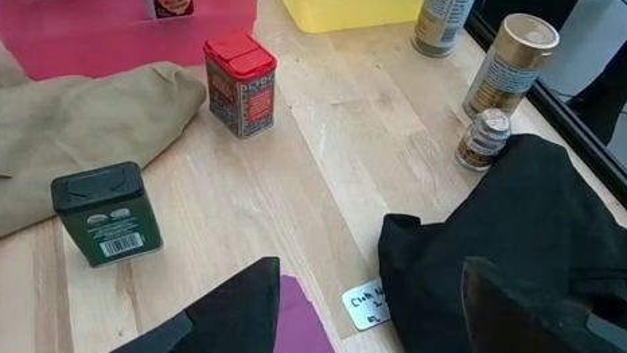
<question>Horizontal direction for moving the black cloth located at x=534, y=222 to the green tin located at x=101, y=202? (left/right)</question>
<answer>Left.</answer>
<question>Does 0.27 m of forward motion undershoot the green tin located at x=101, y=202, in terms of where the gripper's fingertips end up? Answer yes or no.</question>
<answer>No.</answer>
